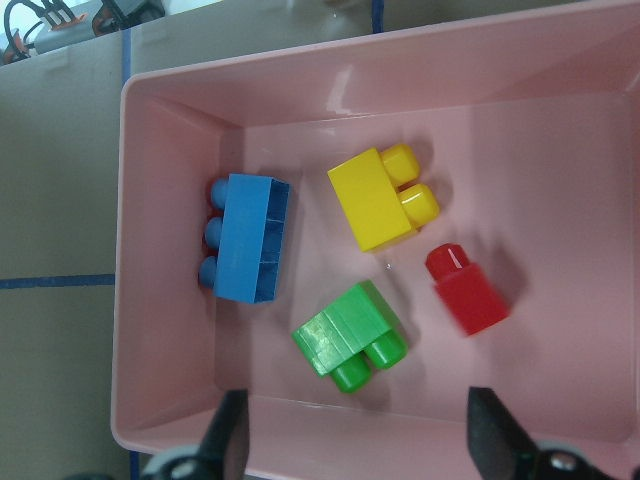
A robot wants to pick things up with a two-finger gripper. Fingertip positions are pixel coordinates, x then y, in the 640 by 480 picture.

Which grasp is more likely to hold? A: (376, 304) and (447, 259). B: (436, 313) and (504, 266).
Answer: B

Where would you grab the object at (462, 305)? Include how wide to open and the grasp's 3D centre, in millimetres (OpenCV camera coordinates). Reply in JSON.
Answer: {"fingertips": [[431, 303], [499, 263]], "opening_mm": 53, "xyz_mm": [94, 32, 312]}

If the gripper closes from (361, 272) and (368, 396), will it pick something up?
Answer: No

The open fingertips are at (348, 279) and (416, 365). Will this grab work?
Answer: Yes

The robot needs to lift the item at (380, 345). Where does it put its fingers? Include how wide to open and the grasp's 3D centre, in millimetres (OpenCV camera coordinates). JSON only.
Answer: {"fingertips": [[322, 299], [395, 381]], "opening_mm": 79, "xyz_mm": [23, 75, 338]}

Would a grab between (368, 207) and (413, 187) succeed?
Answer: No

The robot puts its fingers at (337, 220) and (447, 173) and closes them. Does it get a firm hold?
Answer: Yes

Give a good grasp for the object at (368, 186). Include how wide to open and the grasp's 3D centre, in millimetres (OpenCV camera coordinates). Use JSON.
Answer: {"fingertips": [[343, 221], [441, 172]], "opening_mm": 79, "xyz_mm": [46, -28, 334]}

